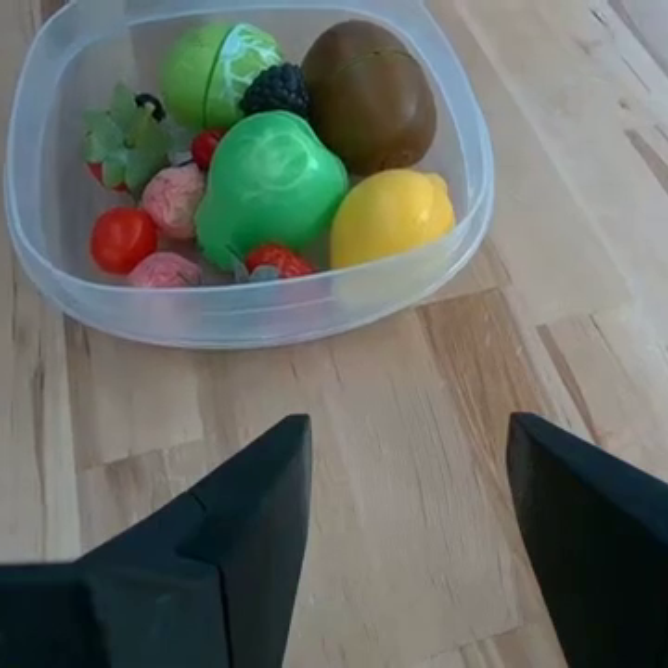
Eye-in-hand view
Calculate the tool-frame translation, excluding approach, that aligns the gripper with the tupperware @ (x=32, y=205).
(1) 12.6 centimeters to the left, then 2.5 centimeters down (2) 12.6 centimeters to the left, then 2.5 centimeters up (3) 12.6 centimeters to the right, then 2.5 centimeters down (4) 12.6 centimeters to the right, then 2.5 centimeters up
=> 2
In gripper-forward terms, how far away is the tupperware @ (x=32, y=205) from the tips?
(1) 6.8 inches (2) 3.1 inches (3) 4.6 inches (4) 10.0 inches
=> 3
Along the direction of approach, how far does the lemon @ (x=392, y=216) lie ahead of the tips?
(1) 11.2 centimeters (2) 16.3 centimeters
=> 1
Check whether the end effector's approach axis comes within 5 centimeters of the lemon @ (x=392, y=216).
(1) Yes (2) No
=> 1
